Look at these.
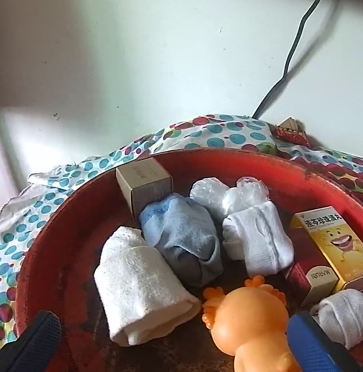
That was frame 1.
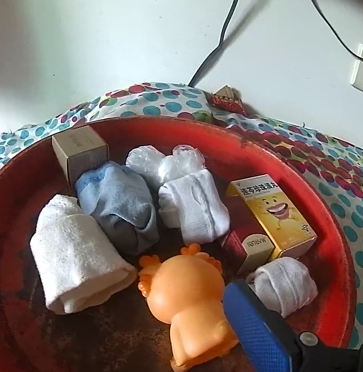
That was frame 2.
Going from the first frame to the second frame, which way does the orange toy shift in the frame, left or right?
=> left
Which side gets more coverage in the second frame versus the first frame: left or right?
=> right
